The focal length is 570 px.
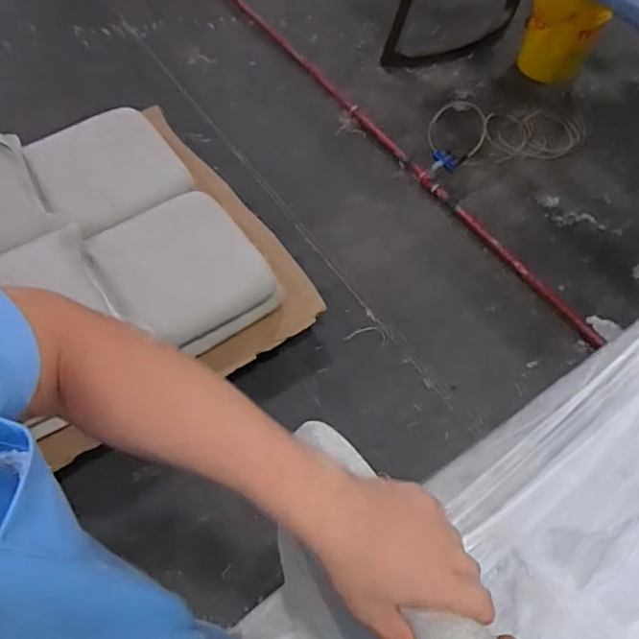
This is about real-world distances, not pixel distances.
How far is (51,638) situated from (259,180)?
6.382 ft

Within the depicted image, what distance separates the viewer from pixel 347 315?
1.766 metres

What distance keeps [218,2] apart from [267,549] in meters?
2.345

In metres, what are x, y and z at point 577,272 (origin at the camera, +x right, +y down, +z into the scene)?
(0.871, -0.157, 1.916)

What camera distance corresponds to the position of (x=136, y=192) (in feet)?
5.791

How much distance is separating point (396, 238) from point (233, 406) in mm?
1609

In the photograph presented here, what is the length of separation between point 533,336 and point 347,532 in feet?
4.952

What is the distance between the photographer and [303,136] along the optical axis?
7.290 ft

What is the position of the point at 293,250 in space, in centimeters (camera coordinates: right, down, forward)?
(-8.5, -22.2, 183.1)

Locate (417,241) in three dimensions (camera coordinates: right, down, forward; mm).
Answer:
(335, -266, 1929)

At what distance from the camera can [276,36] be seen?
2525 mm

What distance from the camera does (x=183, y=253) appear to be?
1.557 m

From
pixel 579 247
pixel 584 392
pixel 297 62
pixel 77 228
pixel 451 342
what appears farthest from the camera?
pixel 297 62

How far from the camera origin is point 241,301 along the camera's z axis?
5.047ft

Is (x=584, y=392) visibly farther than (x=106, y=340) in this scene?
Yes

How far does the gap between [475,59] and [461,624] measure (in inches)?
101.46

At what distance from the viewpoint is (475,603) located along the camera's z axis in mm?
408

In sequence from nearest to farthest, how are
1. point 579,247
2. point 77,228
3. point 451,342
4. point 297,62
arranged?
point 77,228 < point 451,342 < point 579,247 < point 297,62

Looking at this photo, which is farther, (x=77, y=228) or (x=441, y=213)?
(x=441, y=213)

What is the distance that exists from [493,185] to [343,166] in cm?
56.8

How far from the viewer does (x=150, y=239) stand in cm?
156.5

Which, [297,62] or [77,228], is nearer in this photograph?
[77,228]

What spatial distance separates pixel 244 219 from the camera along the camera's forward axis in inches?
70.71
